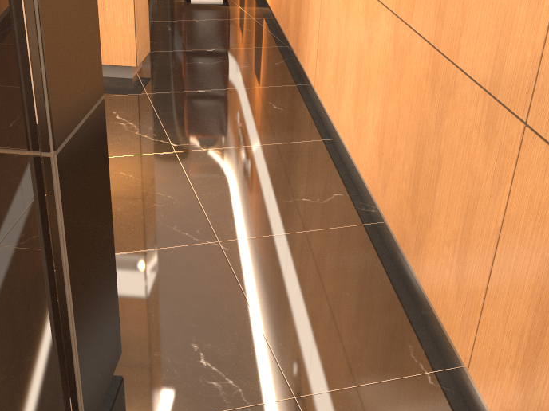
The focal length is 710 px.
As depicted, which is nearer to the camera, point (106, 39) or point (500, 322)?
point (500, 322)

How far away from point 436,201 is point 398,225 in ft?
1.48

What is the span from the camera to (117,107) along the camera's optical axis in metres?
4.48

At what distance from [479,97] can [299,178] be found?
1.63 metres

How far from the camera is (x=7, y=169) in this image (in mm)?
1229

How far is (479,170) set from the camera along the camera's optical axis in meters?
2.13

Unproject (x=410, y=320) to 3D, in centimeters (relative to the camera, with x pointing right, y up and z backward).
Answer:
(51, -43, -263)

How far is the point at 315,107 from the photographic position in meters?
4.67

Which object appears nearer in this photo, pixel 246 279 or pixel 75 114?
pixel 75 114

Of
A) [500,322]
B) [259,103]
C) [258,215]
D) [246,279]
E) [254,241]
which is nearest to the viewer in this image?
[500,322]

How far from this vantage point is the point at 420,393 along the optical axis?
2281 millimetres

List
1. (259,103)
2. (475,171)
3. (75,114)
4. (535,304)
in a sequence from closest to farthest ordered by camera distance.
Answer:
(75,114) < (535,304) < (475,171) < (259,103)

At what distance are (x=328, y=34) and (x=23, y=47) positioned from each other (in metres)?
3.05

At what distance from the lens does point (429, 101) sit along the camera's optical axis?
2.55m

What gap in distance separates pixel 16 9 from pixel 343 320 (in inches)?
66.2

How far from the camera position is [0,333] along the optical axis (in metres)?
1.16

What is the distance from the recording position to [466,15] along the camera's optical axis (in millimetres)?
2224

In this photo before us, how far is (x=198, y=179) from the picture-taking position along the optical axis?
3.61 meters

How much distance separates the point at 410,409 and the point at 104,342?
0.97 metres

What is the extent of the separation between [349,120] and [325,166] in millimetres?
283

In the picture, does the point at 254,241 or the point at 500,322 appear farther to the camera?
the point at 254,241

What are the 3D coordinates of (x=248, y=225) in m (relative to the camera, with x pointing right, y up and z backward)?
(-0.12, -0.09, -3.22)

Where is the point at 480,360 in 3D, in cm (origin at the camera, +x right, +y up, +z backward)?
(62, -47, -214)
